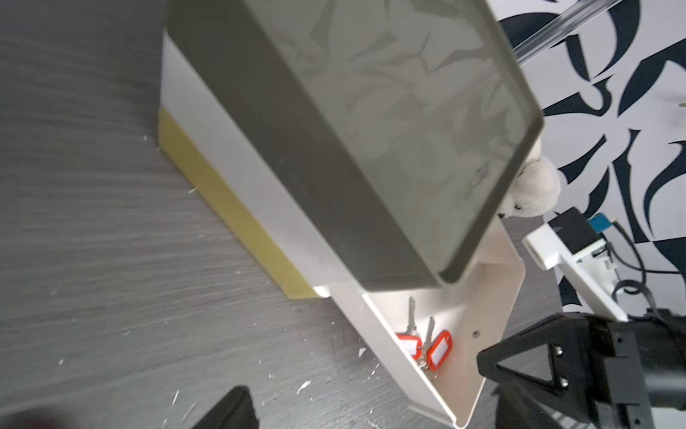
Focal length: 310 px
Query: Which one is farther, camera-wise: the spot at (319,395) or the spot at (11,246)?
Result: The spot at (319,395)
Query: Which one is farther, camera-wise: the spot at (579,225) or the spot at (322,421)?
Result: The spot at (322,421)
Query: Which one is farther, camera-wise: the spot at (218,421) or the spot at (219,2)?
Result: The spot at (219,2)
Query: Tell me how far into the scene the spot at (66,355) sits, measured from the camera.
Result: 24.2 cm
